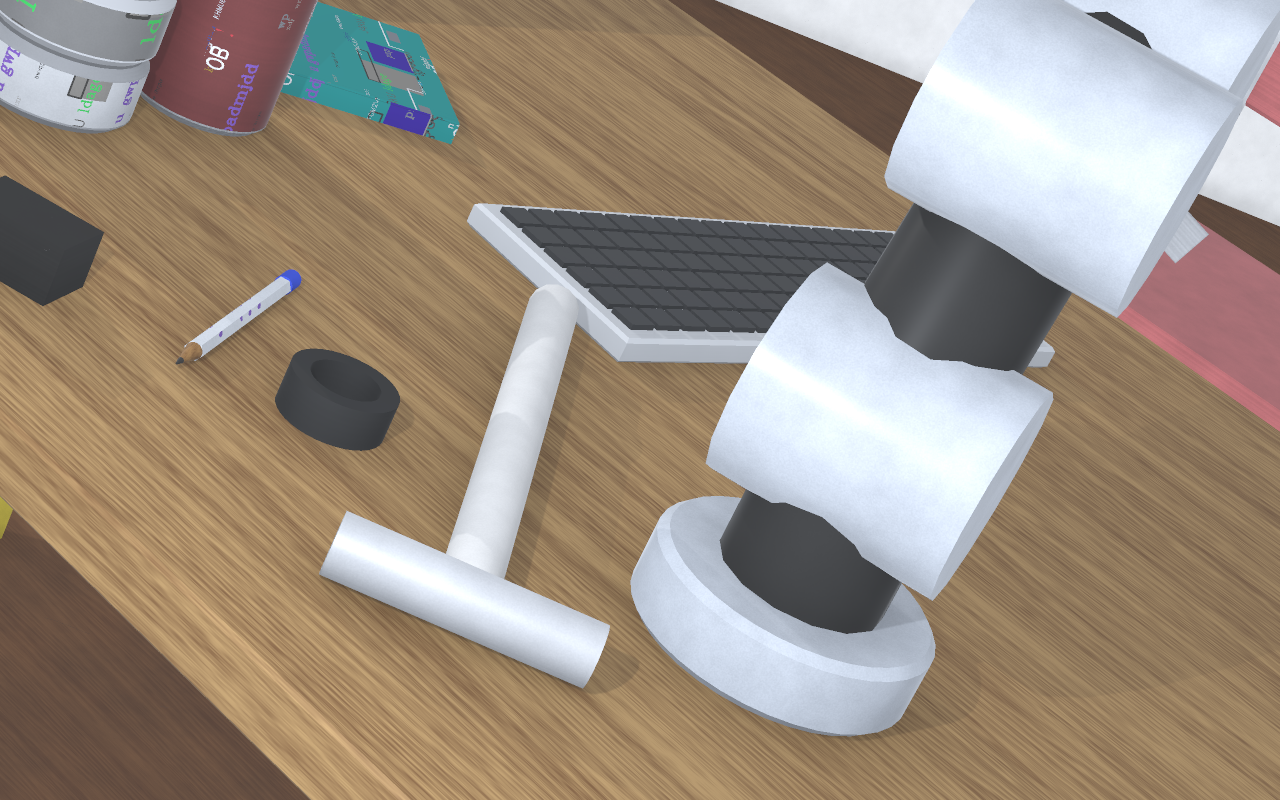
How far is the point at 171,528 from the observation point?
107.4 centimetres

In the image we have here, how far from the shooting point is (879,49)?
5016mm

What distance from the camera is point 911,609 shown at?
120.4cm

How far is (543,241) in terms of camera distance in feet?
4.731

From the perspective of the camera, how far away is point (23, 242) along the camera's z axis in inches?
46.50

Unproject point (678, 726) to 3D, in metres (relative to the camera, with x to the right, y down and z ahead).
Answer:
(0.015, 0.127, 1.107)

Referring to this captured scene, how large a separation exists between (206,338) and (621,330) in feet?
0.838

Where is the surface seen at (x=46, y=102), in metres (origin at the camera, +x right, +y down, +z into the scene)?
(-0.278, -0.139, 1.339)

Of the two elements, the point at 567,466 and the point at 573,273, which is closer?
the point at 567,466

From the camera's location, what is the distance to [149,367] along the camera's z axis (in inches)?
46.45

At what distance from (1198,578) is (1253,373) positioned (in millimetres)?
1382

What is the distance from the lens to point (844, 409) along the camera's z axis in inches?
43.71

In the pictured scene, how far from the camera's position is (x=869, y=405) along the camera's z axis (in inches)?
43.67

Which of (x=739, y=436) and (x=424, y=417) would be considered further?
(x=424, y=417)

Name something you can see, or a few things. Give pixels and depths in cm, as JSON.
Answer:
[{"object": "pencil", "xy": [240, 316], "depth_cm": 123.8}]

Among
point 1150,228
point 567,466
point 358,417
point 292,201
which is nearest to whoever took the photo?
point 1150,228

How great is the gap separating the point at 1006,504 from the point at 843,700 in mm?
331

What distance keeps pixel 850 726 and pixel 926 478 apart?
0.374 ft
